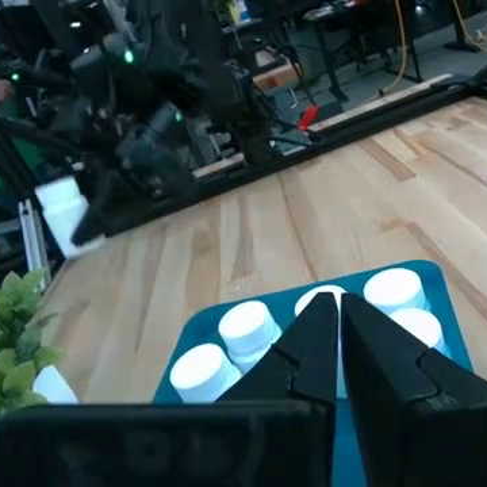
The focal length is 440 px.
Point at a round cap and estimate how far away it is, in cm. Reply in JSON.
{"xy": [248, 325], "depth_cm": 28.6}
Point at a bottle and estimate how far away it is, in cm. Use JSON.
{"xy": [61, 200], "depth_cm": 41.8}
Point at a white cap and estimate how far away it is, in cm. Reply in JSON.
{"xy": [206, 374], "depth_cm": 26.1}
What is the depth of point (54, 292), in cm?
62.0
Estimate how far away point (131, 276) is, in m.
0.58
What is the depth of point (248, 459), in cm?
3.4
